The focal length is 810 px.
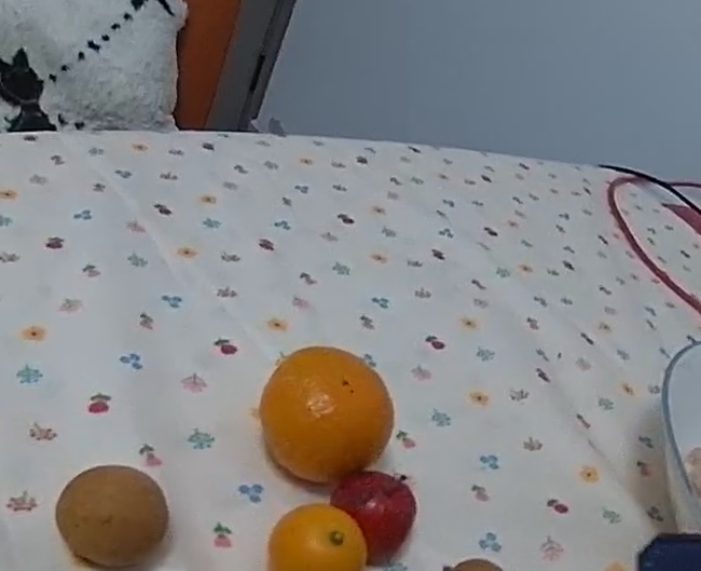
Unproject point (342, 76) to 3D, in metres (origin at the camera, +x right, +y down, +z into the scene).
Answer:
(-0.015, -0.472, 1.763)

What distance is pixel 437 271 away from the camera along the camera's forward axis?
36.7 centimetres

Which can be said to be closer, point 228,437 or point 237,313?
point 228,437

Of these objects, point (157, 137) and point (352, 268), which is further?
point (157, 137)

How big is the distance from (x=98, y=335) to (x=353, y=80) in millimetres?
1556

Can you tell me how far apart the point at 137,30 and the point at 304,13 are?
4.199ft

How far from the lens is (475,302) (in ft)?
1.168

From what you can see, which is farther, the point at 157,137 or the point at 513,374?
the point at 157,137

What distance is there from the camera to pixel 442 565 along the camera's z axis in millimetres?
224

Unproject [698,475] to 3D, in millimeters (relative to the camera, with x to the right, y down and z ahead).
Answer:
(132, 68, 277)

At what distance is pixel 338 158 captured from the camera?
1.431 feet

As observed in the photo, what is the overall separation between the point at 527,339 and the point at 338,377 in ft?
0.475

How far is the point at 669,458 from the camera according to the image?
0.248 metres

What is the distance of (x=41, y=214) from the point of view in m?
0.304

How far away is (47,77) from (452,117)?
96.4cm

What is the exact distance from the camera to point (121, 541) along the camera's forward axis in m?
0.178

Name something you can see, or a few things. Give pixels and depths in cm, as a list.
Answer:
- floral tablecloth [96, 242]: 29.6 cm

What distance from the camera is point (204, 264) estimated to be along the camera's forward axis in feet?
1.019
